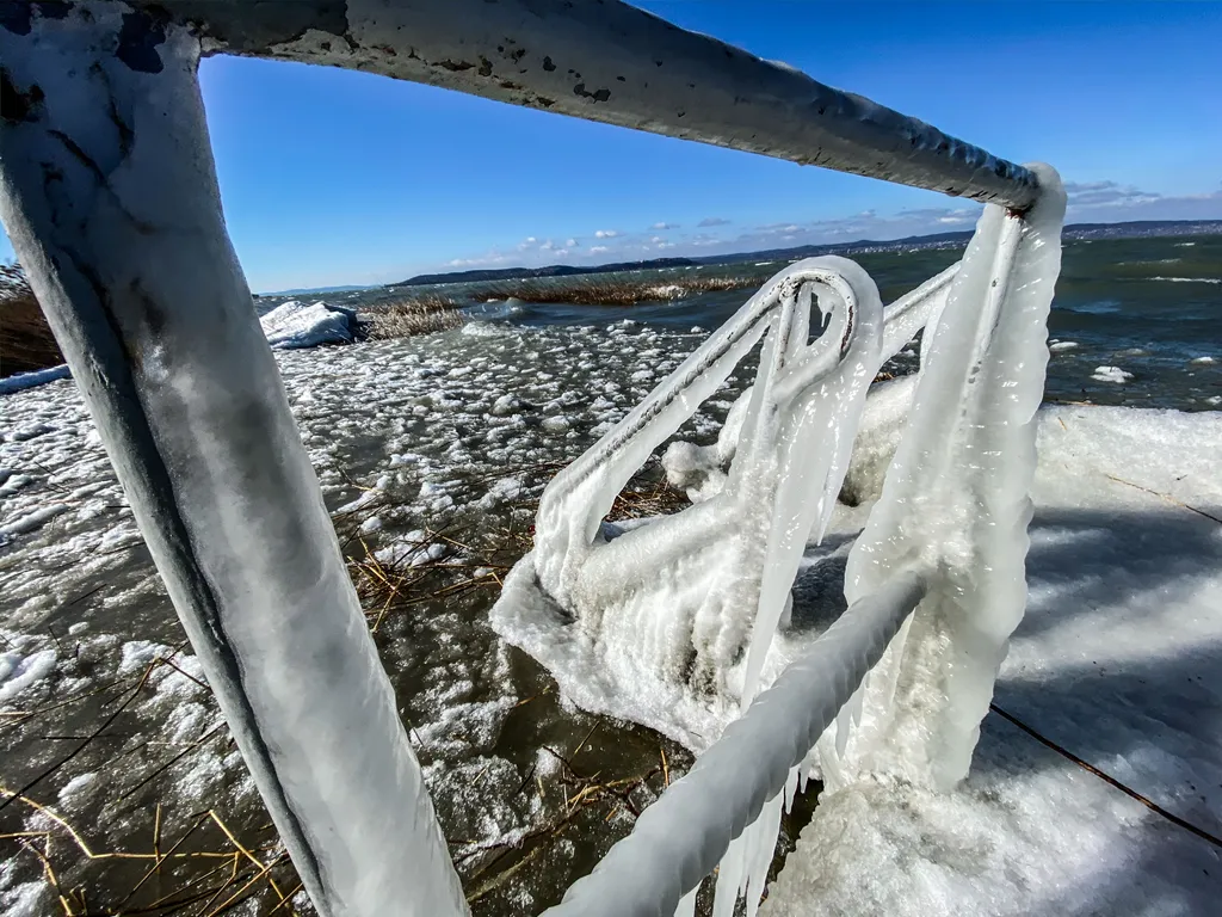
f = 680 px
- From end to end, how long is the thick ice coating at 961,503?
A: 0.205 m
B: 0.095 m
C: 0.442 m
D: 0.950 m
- D: 0.950 m
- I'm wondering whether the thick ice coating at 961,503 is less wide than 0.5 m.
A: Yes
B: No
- A: Yes
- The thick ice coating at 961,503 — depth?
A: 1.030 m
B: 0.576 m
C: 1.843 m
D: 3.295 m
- A: 1.030 m
